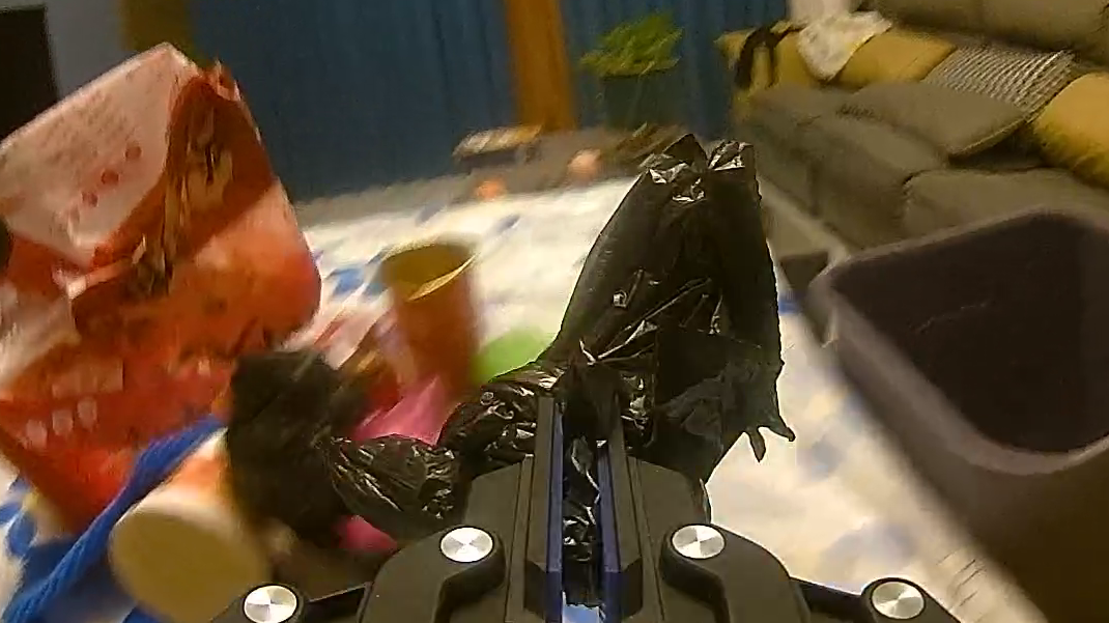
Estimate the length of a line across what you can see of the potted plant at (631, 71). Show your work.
Actual size ≈ 19.0 cm
Edge pixels: (596, 76), (677, 66)
Size in pixels = √((677 - 596)² + (76 - 66)²) = 82 px
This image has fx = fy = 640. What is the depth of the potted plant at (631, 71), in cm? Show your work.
Distance from the camera = focal length · actual size / size in pixels = 640 · 19.0 / 82 = 148.3 cm
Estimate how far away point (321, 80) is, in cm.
318.0
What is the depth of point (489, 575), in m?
0.074
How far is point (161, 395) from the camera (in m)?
0.152
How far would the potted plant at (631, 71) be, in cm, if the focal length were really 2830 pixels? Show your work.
Distance from the camera = focal length · actual size / size in pixels = 2830 · 19.0 / 82 = 655.7 cm
